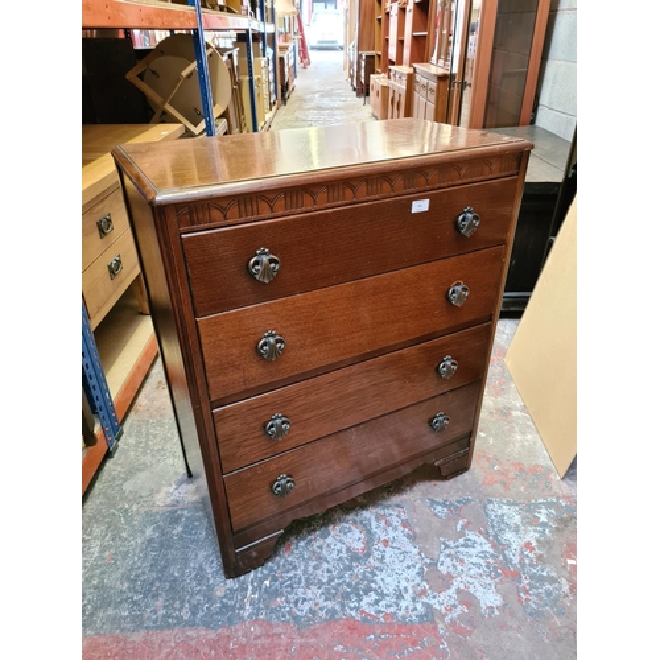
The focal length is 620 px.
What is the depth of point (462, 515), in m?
1.49
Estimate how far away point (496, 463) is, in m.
1.64
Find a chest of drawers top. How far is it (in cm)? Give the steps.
Position in the image: (318, 165)
Opposite edges: (128, 173), (528, 145)
Span in the image = sqrt((528 - 128)**2 + (173 - 145)**2) = 401 px
True span ~ 71.0 cm
Distance = focal length * true span / span in the image = 620 * 71.0 / 401 = 109.8 cm
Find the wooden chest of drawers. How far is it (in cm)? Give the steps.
Position in the image: (324, 305)
Opposite edges: (225, 570), (403, 119)
Span in the image = sqrt((403 - 225)**2 + (570 - 119)**2) = 485 px
True span ~ 89.8 cm
Distance = focal length * true span / span in the image = 620 * 89.8 / 485 = 114.8 cm
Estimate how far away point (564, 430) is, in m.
1.60
